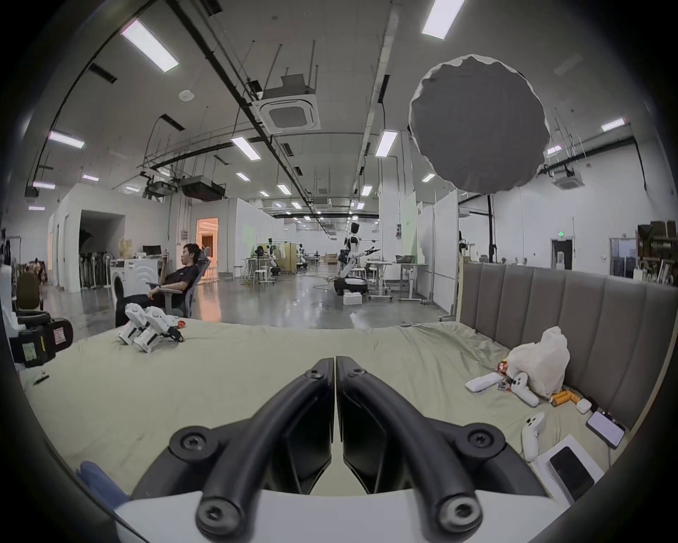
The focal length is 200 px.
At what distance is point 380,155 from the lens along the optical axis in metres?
4.486

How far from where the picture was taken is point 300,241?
7.238m

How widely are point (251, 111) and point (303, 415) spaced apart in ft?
16.134

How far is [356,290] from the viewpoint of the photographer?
4005 millimetres

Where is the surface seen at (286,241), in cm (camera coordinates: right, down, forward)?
(-194.2, -111.5, 722.0)

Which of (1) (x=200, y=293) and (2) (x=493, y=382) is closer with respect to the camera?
(2) (x=493, y=382)

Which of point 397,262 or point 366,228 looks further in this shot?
point 366,228

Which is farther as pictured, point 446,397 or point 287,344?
point 287,344

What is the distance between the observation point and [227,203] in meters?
6.234

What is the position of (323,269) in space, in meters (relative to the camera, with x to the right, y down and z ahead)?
(-0.541, -0.100, 6.883)

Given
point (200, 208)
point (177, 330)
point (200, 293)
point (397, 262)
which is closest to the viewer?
point (177, 330)

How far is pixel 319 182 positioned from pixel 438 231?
597.4cm

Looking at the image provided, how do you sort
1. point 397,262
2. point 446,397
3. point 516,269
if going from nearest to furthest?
point 446,397, point 516,269, point 397,262

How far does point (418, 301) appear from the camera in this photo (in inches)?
141.77

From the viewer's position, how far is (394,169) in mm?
5803

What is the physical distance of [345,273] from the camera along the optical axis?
4.283 m

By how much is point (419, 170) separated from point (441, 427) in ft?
25.324

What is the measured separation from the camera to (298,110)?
8.416 ft

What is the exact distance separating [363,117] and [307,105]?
9.612 ft

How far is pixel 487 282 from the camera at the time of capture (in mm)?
785

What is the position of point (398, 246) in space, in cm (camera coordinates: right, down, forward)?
(173.8, -75.4, 574.2)

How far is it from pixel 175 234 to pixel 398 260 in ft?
23.994

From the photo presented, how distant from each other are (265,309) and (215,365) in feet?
9.164
